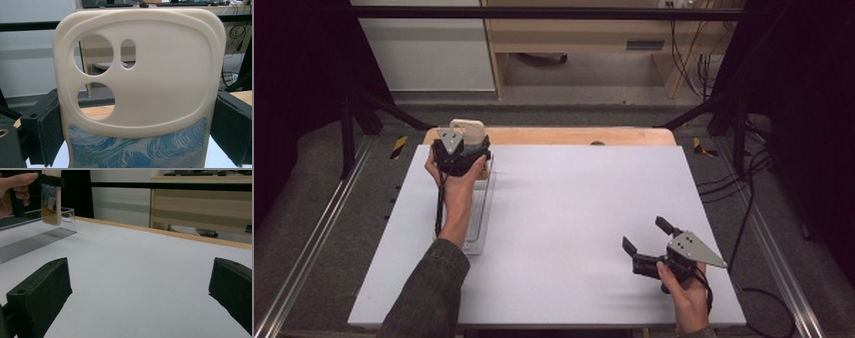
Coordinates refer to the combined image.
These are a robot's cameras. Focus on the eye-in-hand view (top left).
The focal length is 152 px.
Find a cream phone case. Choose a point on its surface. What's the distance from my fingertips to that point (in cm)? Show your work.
Where the fingertips would meet: pixel (134, 92), depth ≈ 11.2 cm
Cream phone case: pixel (153, 76), depth ≈ 6.9 cm
Ahead = object depth - fingertip depth = 6.9 - 11.2 = -4.3 cm
Right of the fingertips ≈ 0.5 cm
Down from the fingertips ≈ -1.0 cm
Total distance = √(ahead² + right² + down²) = √((-4.3)² + 0.5² + (-1.0)²) = 4.4 cm
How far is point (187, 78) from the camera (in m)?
0.07
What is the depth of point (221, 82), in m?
1.59
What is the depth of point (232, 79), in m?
1.65
